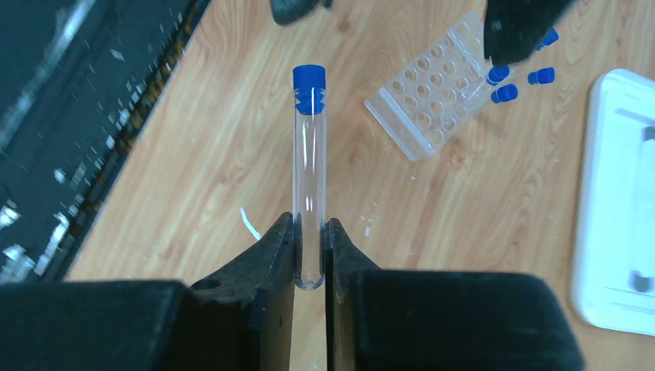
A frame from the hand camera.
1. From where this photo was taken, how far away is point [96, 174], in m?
It's roughly 0.257 m from the lens.
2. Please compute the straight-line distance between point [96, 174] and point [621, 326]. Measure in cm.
That's roughly 54.7 cm.
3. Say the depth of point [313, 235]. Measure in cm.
It's roughly 12.3 cm from the lens.
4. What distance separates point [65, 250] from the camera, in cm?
24.9 cm or so.
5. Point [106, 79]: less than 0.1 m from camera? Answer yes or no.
no
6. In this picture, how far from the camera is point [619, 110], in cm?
It's about 39.6 cm away.
